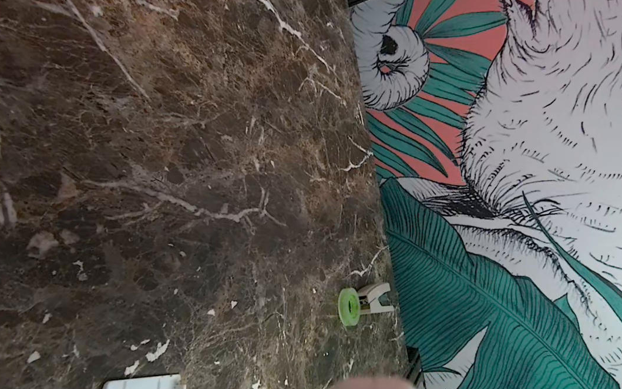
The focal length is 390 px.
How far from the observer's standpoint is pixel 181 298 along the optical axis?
12.92 inches

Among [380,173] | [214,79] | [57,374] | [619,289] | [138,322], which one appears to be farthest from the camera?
[380,173]

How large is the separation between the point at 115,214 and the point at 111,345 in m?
0.08

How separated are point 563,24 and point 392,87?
334 mm

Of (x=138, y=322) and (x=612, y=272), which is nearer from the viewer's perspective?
(x=138, y=322)

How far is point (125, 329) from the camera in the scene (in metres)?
0.28

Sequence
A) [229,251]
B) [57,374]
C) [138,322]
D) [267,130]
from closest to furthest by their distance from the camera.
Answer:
[57,374] → [138,322] → [229,251] → [267,130]

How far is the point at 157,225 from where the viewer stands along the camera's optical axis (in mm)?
322

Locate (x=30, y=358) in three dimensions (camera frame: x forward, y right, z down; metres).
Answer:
(0.234, -0.151, 0.085)

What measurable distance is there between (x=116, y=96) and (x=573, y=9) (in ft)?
2.46

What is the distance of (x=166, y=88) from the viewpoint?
1.178 ft

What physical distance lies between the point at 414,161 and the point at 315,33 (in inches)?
12.76

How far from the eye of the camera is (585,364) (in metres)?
0.67

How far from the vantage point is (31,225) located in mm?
250

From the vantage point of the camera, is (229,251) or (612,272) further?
(612,272)

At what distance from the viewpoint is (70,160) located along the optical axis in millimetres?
278

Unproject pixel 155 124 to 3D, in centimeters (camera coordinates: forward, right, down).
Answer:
(34.1, -12.0, -5.0)

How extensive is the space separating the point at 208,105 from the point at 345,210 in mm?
294

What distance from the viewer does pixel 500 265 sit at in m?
0.74

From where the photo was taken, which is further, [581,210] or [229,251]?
[581,210]

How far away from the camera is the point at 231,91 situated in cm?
43.3

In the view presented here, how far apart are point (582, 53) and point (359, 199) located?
1.546 ft

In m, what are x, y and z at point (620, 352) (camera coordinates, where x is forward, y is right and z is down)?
(0.641, 0.575, 0.273)
